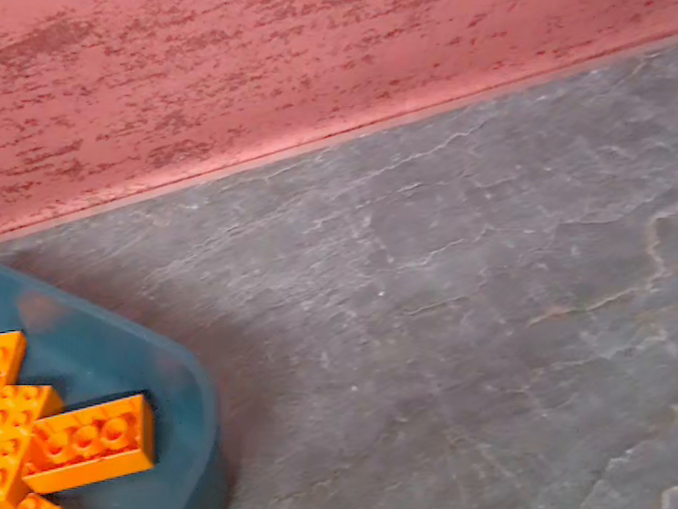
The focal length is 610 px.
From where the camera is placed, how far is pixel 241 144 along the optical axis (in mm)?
493

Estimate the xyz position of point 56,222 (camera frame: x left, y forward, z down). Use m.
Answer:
(0.235, 0.480, -0.025)

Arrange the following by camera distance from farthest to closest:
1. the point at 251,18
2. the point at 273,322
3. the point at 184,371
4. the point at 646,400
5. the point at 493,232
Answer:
the point at 251,18
the point at 493,232
the point at 273,322
the point at 646,400
the point at 184,371

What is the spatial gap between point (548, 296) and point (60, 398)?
0.942ft

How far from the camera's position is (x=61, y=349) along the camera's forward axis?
0.36 meters

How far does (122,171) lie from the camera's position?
0.48m

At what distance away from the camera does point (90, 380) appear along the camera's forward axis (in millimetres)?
353

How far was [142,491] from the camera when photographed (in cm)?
30.7

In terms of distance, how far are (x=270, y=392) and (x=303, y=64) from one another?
0.23 meters

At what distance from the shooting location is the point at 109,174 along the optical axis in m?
0.48

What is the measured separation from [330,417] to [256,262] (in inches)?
4.68

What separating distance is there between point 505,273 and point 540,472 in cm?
11.3

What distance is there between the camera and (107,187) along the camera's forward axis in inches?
19.09

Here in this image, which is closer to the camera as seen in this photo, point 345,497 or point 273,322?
point 345,497

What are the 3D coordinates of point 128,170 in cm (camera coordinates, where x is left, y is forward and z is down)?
(17.2, 48.0, -6.4)

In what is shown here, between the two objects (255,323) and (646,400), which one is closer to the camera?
(646,400)

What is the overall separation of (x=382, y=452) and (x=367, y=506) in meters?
0.03

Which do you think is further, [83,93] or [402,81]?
[402,81]

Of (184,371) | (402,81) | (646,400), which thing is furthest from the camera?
(402,81)

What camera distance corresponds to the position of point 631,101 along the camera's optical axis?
457 mm

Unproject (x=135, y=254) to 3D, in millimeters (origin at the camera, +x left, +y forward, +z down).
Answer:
(148, 425, 0)

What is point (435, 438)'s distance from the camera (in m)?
0.32

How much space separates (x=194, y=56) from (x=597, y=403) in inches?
12.67
